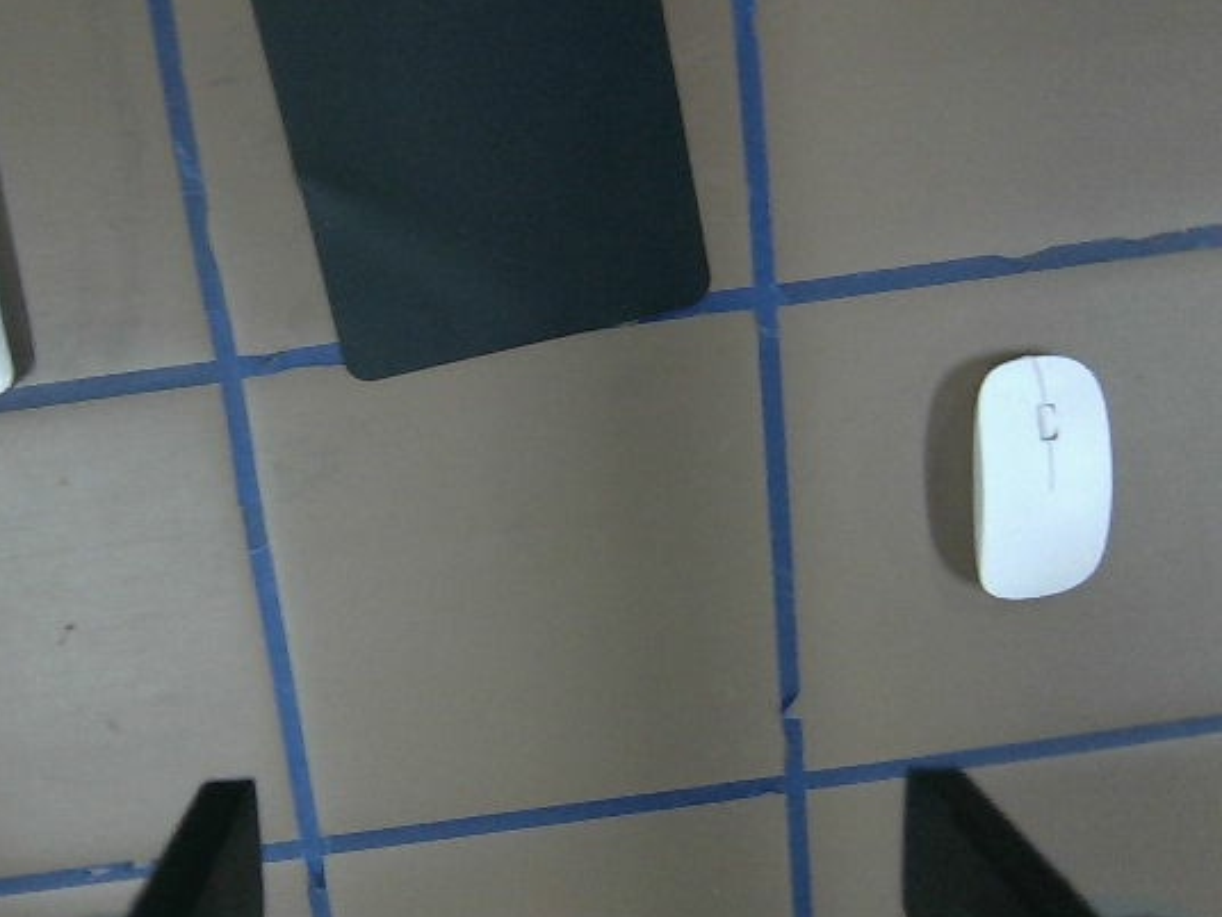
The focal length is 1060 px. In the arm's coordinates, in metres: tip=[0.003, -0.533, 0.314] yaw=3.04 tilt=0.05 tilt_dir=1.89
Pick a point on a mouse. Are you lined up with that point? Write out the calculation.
Mouse: at (1043, 420)
Spot straight below the gripper: (510, 433)
Offset right in the image ≈ 0.233 m
Offset up in the image ≈ 0.002 m
Image right, in the arm's axes = (cos(yaw), sin(yaw)) = (cos(3.04), sin(3.04)) = (-0.995, 0.101)
Image up, in the arm's axes = (-sin(yaw), cos(yaw)) = (-0.101, -0.995)
Move = offset right × image right + offset up × image up = 0.233 × (-0.995, 0.101) + 0.002 × (-0.101, -0.995) = (-0.232, 0.022) m
New position = tip + move = (0.003, -0.533) + (-0.232, 0.022) = (-0.229, -0.511) m
Length of the move = √((-0.232)² + 0.022²) = 0.233 m
Lined up (within 0.02 m)? 0.233 ≥ 0.02, so no
